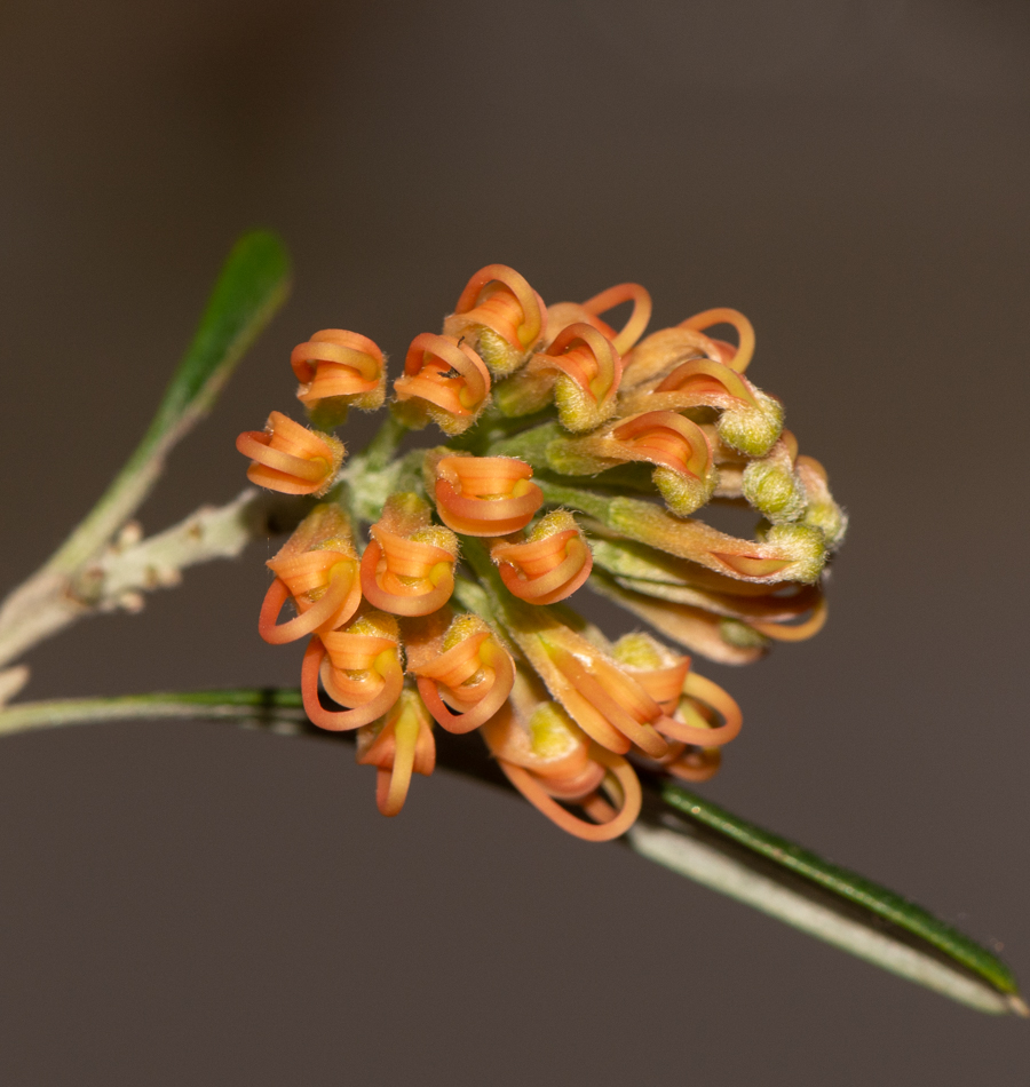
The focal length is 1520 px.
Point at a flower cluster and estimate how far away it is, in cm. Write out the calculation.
Position in the image: (535, 539)
Edges: (269, 566), (841, 516)
Apparent size = √((841 − 269)² + (566 − 516)²) = 574 px
True size ≈ 3.1 cm
Distance from the camera = focal length × true size / apparent size = 1520 × 3.1 / 574 = 8.2 cm
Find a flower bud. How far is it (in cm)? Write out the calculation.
Position in the image: (720, 546)
Edges: (605, 518), (823, 564)
Apparent size = √((823 − 605)² + (564 − 518)²) = 223 px
True size ≈ 1.2 cm
Distance from the camera = focal length × true size / apparent size = 1520 × 1.2 / 223 = 8.2 cm
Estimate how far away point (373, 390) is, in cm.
8.3
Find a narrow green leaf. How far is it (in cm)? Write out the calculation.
Position in the image: (842, 885)
Edges: (660, 785), (1014, 981)
Apparent size = √((1014 − 660)² + (981 − 785)²) = 405 px
True size ≈ 2.5 cm
Distance from the camera = focal length × true size / apparent size = 1520 × 2.5 / 405 = 9.4 cm
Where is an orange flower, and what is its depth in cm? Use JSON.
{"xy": [561, 766], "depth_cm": 8.5}
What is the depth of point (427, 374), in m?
0.081
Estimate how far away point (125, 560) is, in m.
0.098
